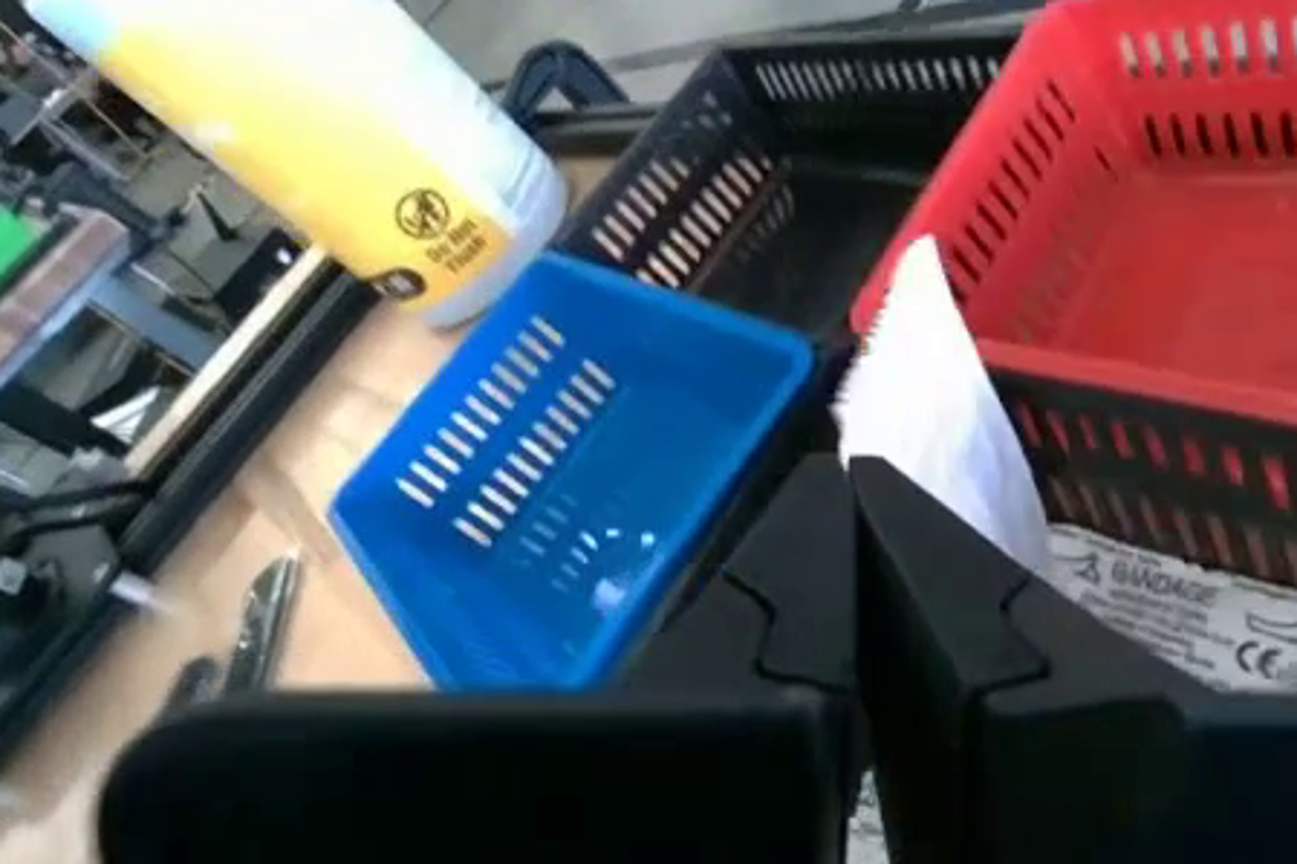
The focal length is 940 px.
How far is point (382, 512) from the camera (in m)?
0.297
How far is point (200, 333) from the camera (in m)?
1.699
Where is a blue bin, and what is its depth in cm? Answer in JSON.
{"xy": [527, 507], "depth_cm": 32.5}
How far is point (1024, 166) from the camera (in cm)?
24.1
